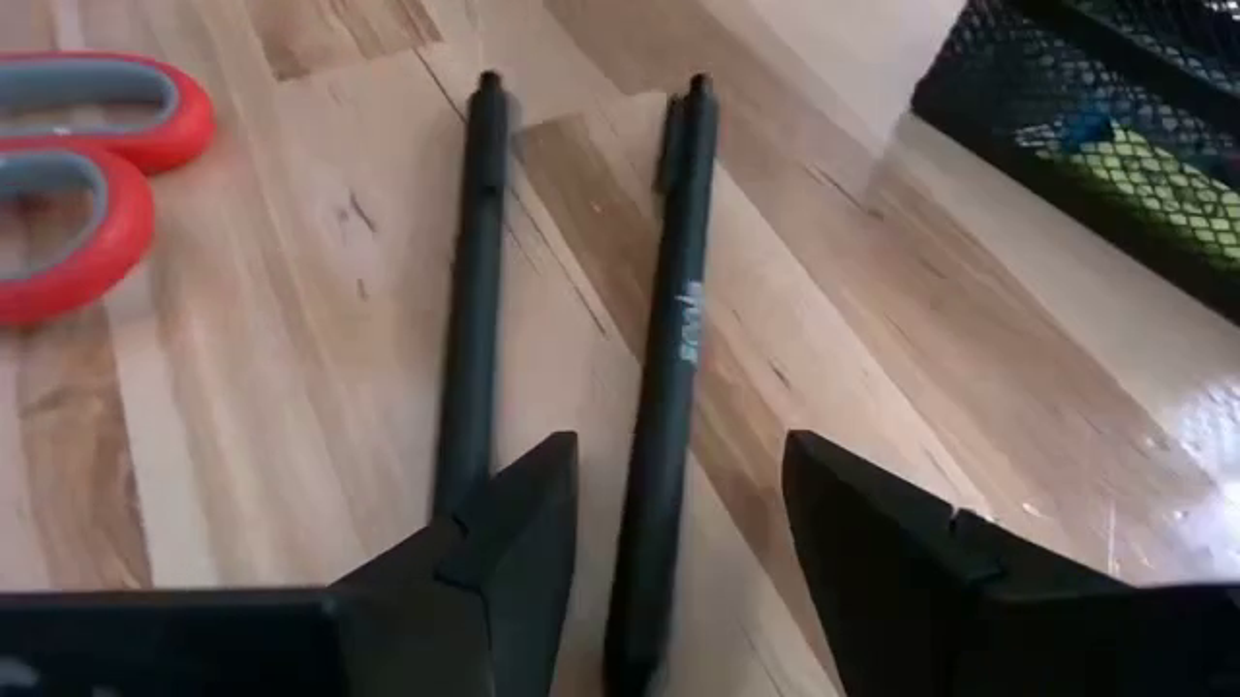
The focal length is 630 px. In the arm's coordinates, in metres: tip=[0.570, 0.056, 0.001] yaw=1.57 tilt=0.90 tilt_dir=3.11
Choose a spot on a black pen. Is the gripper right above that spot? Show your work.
Black pen: pixel (644, 583)
Going straight down, the gripper lands at: (691, 458)
Offset right in the picture ≈ -0.009 m
Offset up in the picture ≈ -0.021 m
Picture right, in the arm's axes = (cos(yaw), sin(yaw)) = (cos(1.57), sin(1.57)) = (0.001, 1.000)
Picture up, in the arm's axes = (-sin(yaw), cos(yaw)) = (-1.000, 0.001)
Move = offset right × picture right + offset up × picture up = -0.009 × (0.001, 1.000) + (-0.021) × (-1.000, 0.001) = (0.021, -0.009) m
Target = tip + move = (0.570, 0.056) + (0.021, -0.009) = (0.591, 0.047) m
Length of the move = √(0.021² + (-0.009)²) = 0.023 m
Lined up (within 0.02 m)? 0.023 ≥ 0.02, so no
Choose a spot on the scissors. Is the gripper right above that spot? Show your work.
Scissors: pixel (101, 157)
Going straight down, the gripper lands at: (691, 458)
Offset right in the picture ≈ -0.114 m
Offset up in the picture ≈ 0.053 m
Picture right, in the arm's axes = (cos(yaw), sin(yaw)) = (cos(1.57), sin(1.57)) = (0.001, 1.000)
Picture up, in the arm's axes = (-sin(yaw), cos(yaw)) = (-1.000, 0.001)
Move = offset right × picture right + offset up × picture up = -0.114 × (0.001, 1.000) + 0.053 × (-1.000, 0.001) = (-0.053, -0.114) m
Target = tip + move = (0.570, 0.056) + (-0.053, -0.114) = (0.517, -0.058) m
Length of the move = √((-0.053)² + (-0.114)²) = 0.126 m
Lined up (within 0.02 m)? 0.126 ≥ 0.02, so no
